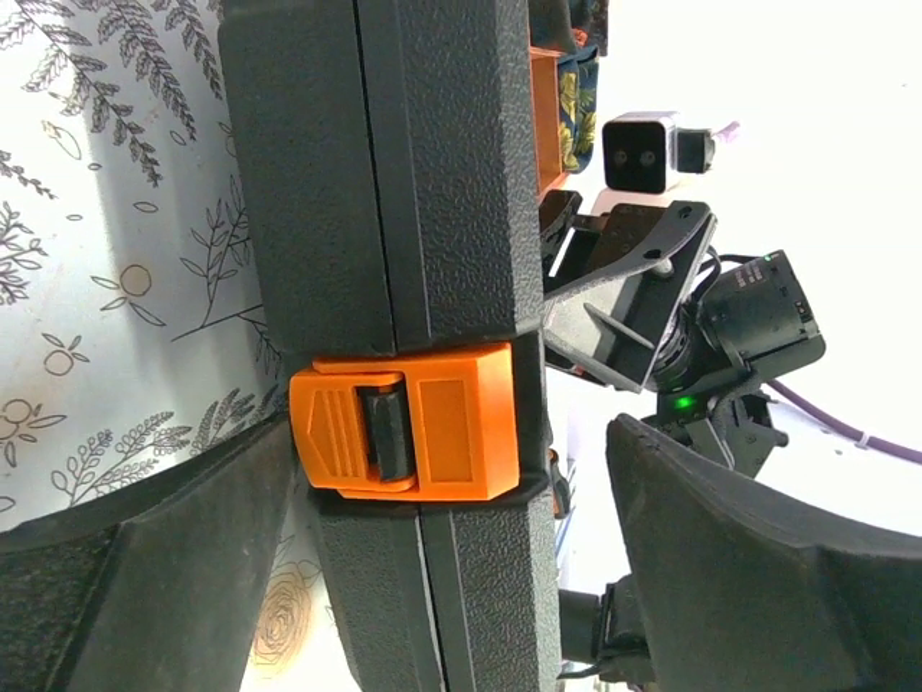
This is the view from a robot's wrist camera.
How far am I from the orange latch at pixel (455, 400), measured at the fingertips? Tell me briefly.

Roughly 0.027 m.

